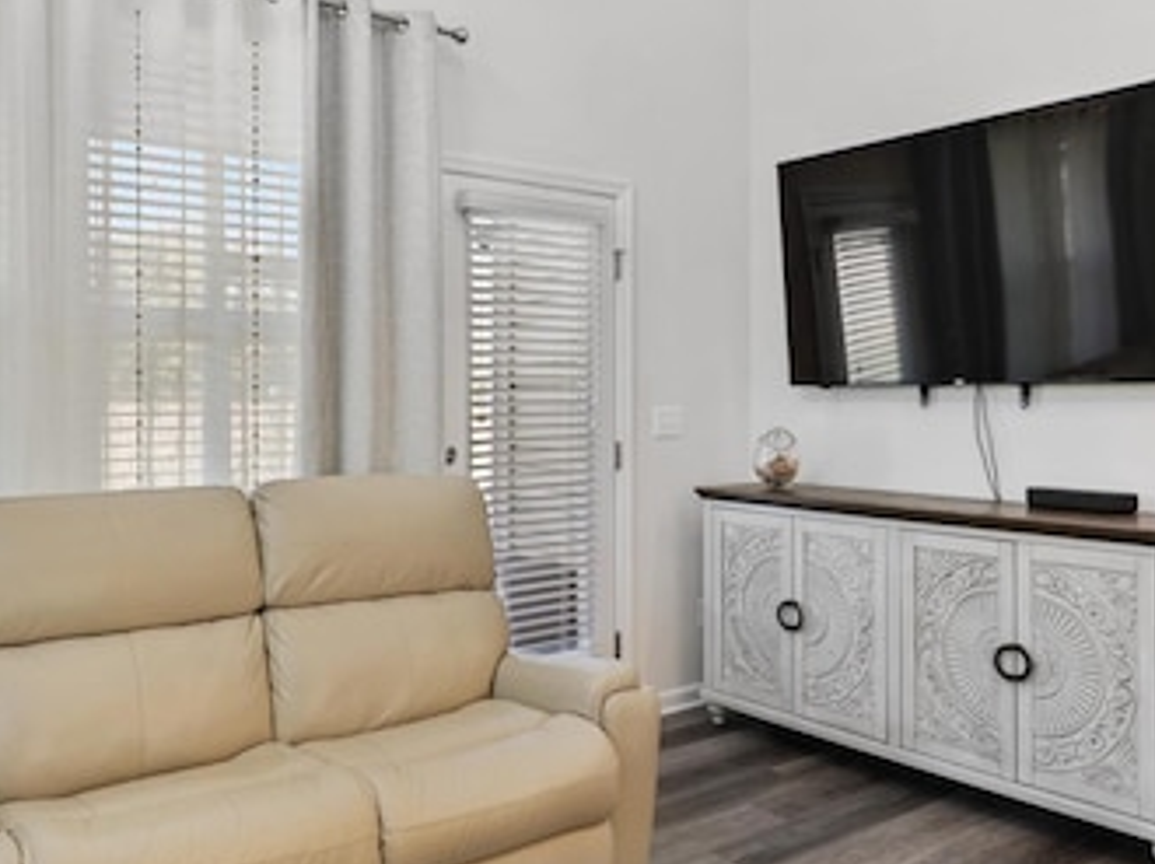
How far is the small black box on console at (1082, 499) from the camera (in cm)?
334.7
